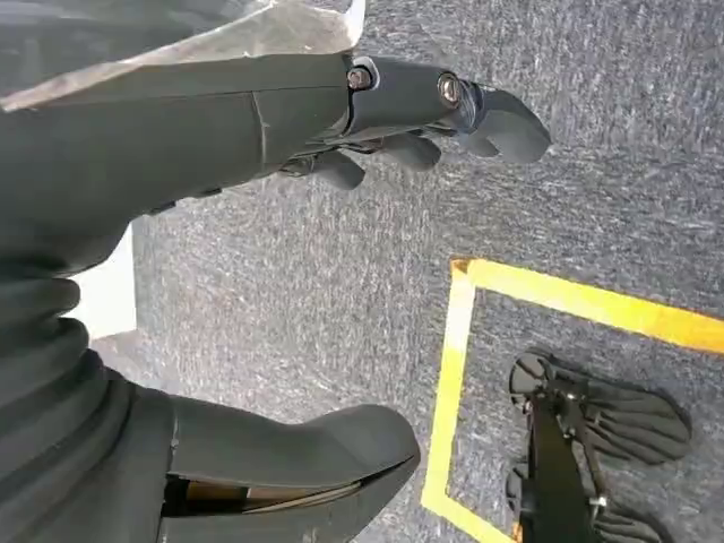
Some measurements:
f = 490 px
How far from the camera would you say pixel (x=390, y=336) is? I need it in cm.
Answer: 84.8 cm
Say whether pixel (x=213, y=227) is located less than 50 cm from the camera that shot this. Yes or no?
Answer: no
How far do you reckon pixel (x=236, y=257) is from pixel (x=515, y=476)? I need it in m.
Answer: 0.776 m
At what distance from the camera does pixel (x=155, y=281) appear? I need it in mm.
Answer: 1513 mm
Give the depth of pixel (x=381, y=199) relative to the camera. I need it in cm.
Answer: 80.9 cm
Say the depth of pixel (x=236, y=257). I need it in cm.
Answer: 116.5 cm
